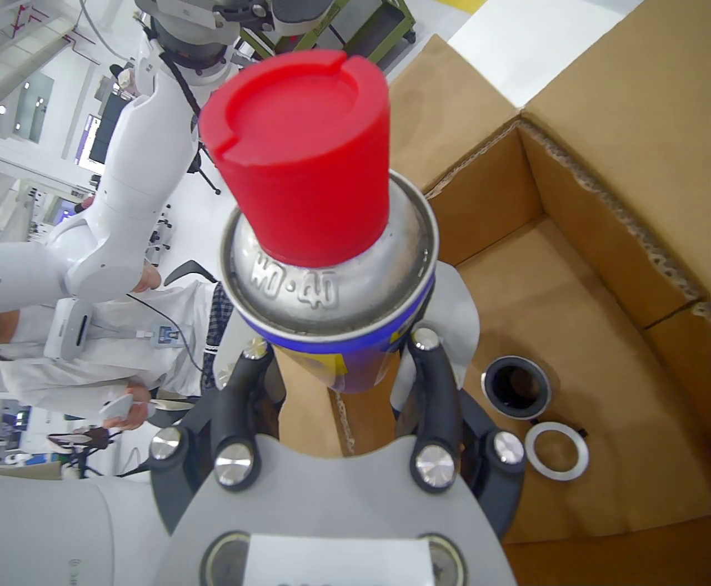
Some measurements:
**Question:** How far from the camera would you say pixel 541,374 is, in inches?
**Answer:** 7.8in

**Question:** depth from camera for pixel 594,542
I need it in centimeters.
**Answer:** 18.5cm

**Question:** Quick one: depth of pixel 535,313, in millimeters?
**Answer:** 265mm

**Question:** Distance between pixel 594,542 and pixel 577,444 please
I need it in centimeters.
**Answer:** 7.9cm

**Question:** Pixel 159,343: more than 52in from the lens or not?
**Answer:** no

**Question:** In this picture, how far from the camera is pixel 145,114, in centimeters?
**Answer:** 27.1cm

